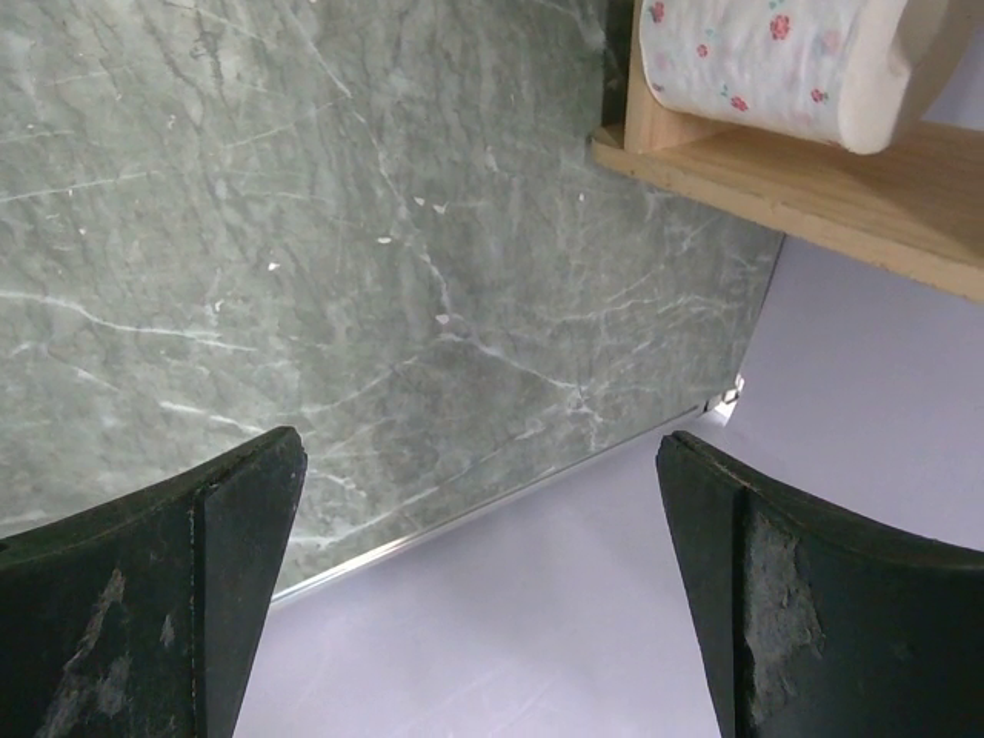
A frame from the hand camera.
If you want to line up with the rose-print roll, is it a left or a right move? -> right
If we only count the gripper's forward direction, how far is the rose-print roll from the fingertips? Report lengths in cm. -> 16.6 centimeters ahead.
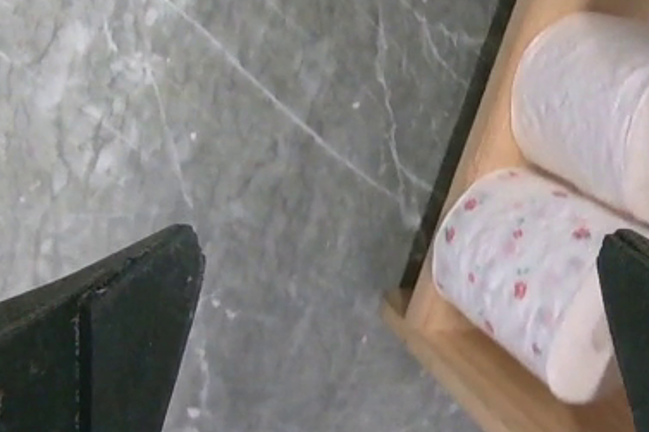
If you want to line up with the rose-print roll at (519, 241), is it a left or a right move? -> right
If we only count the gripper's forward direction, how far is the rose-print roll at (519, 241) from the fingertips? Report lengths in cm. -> 13.1 centimeters ahead.
